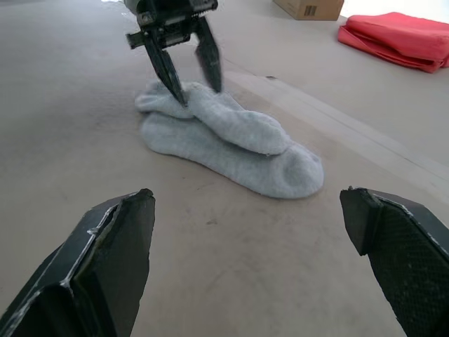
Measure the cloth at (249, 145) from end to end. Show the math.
Actual size ≈ 21.9 cm
Opposite edges: (136, 100), (323, 175)
Size in pixels = √((323 - 136)² + (175 - 100)²) = 201 px
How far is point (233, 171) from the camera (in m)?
0.252
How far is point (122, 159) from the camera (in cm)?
25.4
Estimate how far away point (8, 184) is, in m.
0.222
